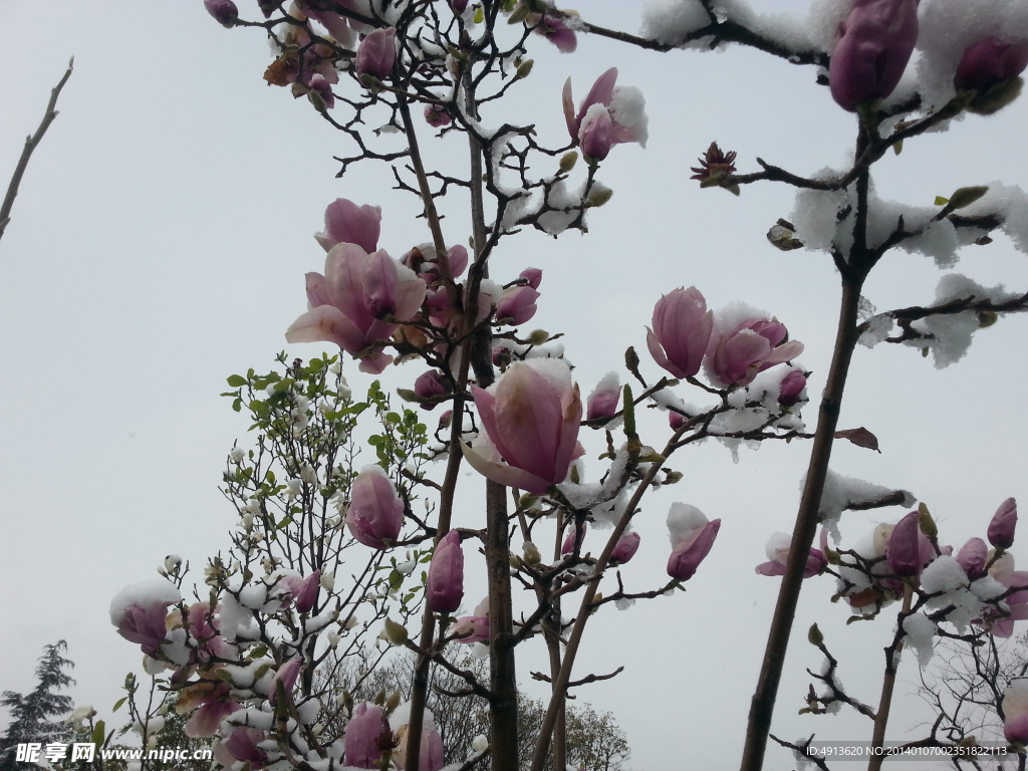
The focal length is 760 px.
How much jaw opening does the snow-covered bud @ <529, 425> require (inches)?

3.0

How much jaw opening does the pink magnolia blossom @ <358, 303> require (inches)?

4.1

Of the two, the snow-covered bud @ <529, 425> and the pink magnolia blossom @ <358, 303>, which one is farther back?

pink magnolia blossom

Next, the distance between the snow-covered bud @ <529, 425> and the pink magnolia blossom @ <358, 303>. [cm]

19.2

